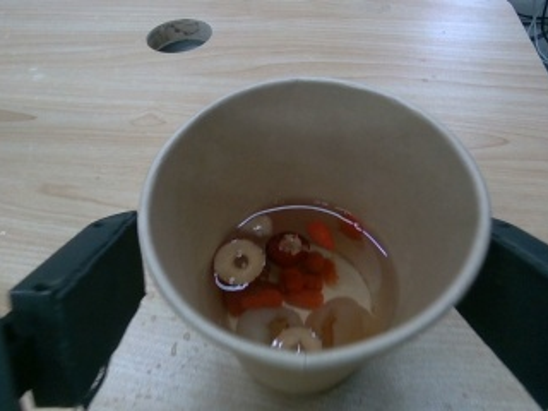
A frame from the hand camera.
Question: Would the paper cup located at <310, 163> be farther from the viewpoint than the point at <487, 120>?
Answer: no

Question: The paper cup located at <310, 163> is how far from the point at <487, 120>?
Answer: approximately 14.6 cm

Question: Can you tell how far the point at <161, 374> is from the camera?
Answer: approximately 13.3 cm

